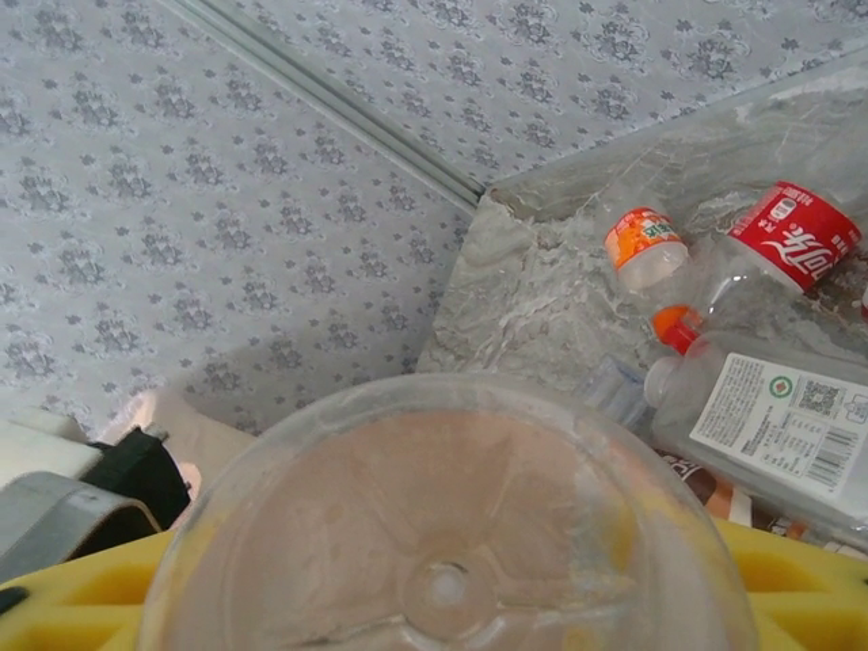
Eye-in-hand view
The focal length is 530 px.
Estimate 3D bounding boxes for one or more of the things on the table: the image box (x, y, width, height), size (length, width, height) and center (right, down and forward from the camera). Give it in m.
1. plastic bottle with orange label: [591, 179, 98, 118]; [0.178, 0.063, 0.058]; [0.178, -0.097, 0.492] m

